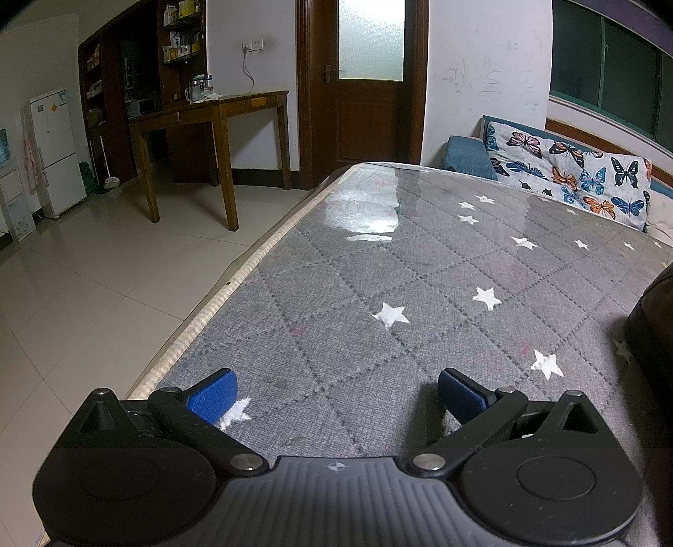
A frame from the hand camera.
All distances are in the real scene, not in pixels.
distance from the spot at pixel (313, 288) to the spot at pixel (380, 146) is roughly 86.4 inches
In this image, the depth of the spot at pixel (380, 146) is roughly 82.7 inches.
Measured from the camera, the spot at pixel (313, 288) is 9.0 inches away.
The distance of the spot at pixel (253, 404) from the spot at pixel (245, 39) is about 99.8 inches.
